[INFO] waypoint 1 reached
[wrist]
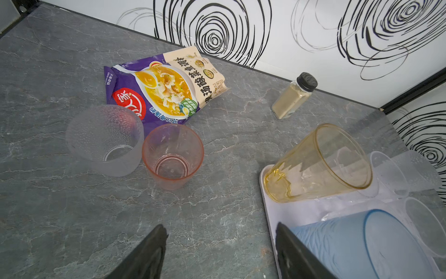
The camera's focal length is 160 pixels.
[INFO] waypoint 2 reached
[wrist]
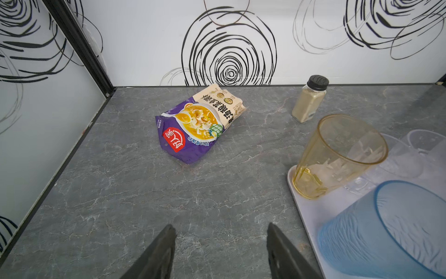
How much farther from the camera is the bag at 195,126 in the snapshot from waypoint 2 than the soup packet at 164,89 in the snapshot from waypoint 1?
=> 86mm
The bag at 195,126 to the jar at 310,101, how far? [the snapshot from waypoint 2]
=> roughly 284mm
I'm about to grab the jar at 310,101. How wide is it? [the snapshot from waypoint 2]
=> roughly 54mm
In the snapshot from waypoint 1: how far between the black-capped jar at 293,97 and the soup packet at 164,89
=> roughly 278mm
